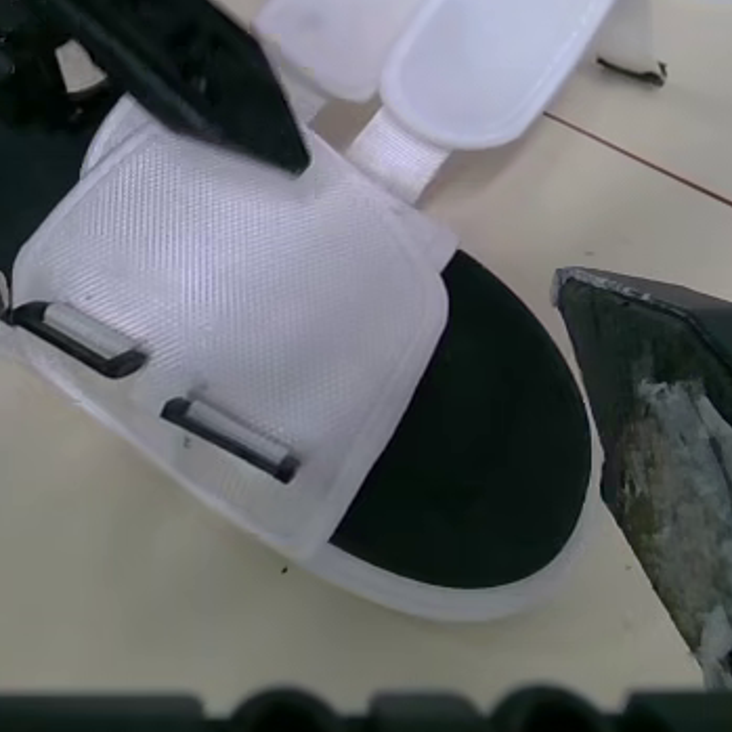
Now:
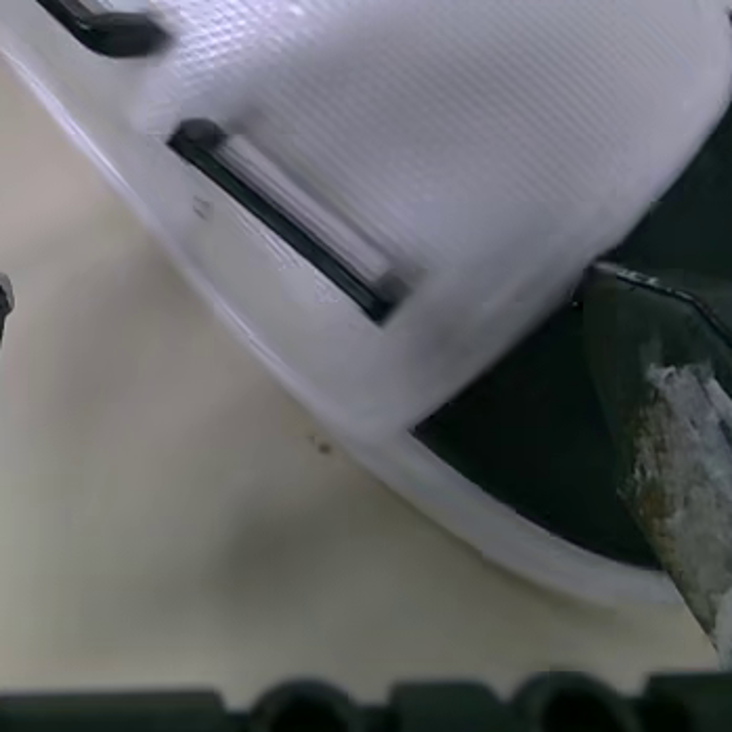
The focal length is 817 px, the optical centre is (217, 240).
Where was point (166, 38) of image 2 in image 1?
[146, 358]
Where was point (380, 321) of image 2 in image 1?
[286, 482]
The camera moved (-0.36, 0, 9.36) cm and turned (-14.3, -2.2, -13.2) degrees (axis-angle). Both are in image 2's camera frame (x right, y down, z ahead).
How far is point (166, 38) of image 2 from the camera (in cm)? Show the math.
Match in image 1: (146, 358)
Lens distortion: small
Corrected for the turn = (146, 358) rotated by (14.3, 2.2, 13.2) degrees = (176, 139)
Disparity in y = 139 - 38 = 101 px
Pixels from centre = 139 - 240 = -101 px
Depth = (focal length * move down - pixels from centre * move ahead) / disparity = (817 * 0 - (-101) * 9.36) / 101 = (0 - (-945.36)) / 101 = 945.36 / 101 = 9.4 cm
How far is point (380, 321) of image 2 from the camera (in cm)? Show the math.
Match in image 1: (286, 482)
Lens distortion: small
Corrected for the turn = (286, 482) rotated by (14.3, 2.2, 13.2) degrees = (282, 286)
Disparity in x = 282 - 380 = -98 px
Pixels from centre = 282 - 217 = 65 px
Depth = (focal length * move right - pixels from centre * move ahead) / disparity = (817 * (-0.36) - 65 * 9.36) / (-98) = (-294.12 - 608.4) / (-98) = -902.52 / (-98) = 9.2 cm
